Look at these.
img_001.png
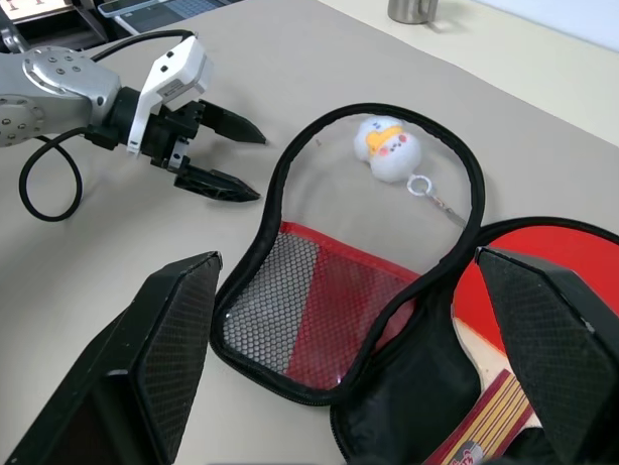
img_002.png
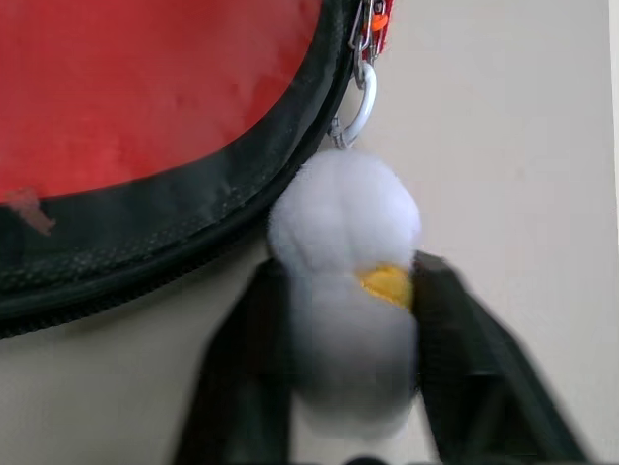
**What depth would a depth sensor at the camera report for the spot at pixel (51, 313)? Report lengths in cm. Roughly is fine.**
Around 7 cm

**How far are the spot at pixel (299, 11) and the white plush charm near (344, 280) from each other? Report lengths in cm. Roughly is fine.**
Around 8 cm

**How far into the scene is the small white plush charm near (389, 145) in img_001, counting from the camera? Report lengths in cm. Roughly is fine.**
Around 35 cm

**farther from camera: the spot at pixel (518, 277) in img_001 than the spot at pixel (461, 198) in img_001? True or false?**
False

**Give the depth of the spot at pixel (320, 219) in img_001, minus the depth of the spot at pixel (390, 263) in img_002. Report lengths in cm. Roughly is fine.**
27 cm

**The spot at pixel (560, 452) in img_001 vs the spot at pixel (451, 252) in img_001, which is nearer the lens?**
The spot at pixel (560, 452) in img_001

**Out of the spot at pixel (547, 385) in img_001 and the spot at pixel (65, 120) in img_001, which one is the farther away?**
The spot at pixel (65, 120) in img_001

